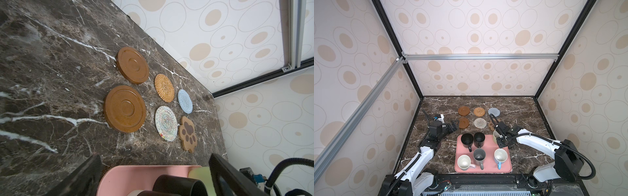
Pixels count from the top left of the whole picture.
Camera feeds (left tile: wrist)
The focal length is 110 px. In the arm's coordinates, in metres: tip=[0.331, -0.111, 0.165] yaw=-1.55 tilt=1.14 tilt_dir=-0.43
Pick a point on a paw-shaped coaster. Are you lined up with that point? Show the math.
Paw-shaped coaster: pixel (188, 134)
Where the gripper would land if it went straight down: (92, 161)
Gap right in the picture ≈ 0.323 m
Gap up in the picture ≈ 0.085 m
Picture right, in the arm's axes = (cos(yaw), sin(yaw)) = (cos(-1.55), sin(-1.55)) = (0.021, -1.000)
Picture up, in the arm's axes = (-sin(yaw), cos(yaw)) = (1.000, 0.021)
Move = gap right × picture right + gap up × picture up = 0.323 × (0.021, -1.000) + 0.085 × (1.000, 0.021) = (0.092, -0.321) m
Goal = tip + move = (0.331, -0.111) + (0.092, -0.321) = (0.423, -0.432) m
Length of the move = √(0.092² + (-0.321)²) = 0.334 m
Lined up (within 0.02 m)? 0.334 ≥ 0.02, so no
